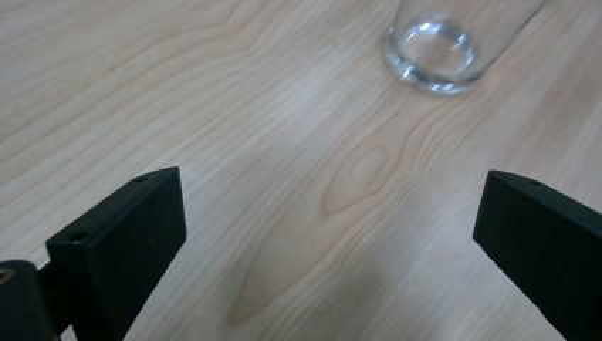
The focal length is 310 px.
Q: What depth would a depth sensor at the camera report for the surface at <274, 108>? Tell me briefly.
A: Close to 15.8 cm.
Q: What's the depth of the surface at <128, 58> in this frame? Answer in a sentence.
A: I'd estimate 16.6 cm.
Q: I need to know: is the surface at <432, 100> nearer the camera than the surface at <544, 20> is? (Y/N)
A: Y.
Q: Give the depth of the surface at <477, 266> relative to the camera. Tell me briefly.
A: Estimated at 13.0 cm.
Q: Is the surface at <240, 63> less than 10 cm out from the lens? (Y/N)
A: N.
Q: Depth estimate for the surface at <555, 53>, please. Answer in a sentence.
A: The surface at <555, 53> sits about 18.9 cm away.
